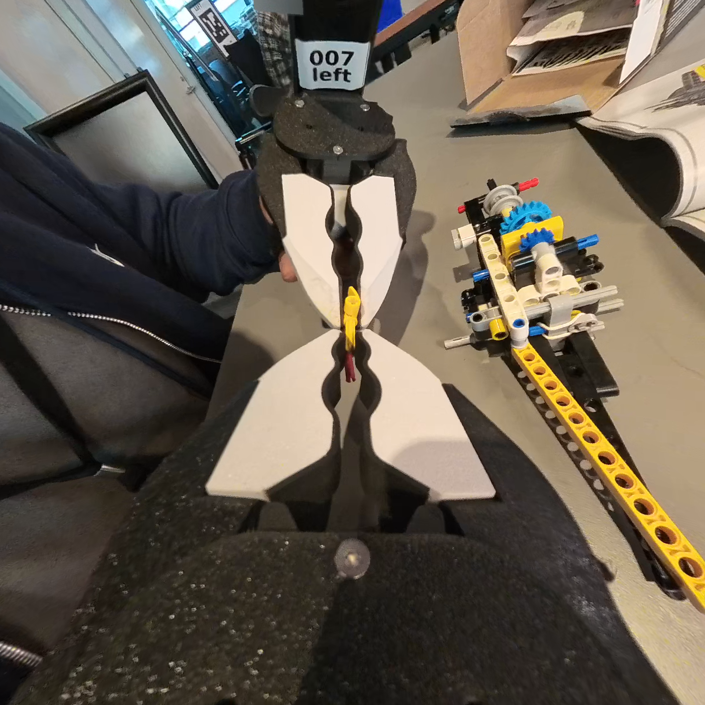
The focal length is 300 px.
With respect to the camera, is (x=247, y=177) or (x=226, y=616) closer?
(x=226, y=616)

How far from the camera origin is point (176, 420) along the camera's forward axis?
0.904ft

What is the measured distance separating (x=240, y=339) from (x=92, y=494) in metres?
0.157

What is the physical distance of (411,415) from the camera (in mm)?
83

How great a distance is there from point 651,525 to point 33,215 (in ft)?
1.283

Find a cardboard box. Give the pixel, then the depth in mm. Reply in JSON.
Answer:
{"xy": [534, 57], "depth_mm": 336}

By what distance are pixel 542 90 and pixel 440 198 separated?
16.0 cm

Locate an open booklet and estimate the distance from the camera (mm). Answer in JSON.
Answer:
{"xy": [667, 133], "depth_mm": 154}

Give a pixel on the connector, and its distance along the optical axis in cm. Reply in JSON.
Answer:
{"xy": [350, 316], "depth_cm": 14.8}

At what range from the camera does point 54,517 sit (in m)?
0.179

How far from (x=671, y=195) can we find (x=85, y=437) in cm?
40.8

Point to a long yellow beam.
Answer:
[591, 438]

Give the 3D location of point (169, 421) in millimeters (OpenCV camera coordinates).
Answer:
(-166, 63, 269)

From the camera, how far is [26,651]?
0.505 feet

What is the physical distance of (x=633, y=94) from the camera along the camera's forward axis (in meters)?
0.233

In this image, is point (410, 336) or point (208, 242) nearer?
point (410, 336)

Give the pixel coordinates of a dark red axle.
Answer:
(349, 368)

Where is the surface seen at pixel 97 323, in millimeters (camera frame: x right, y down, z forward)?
(-198, -23, 230)

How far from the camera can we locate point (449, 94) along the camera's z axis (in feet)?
1.275

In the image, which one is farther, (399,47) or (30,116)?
(30,116)

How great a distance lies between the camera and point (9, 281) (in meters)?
0.188

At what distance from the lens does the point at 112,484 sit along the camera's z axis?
0.212 metres
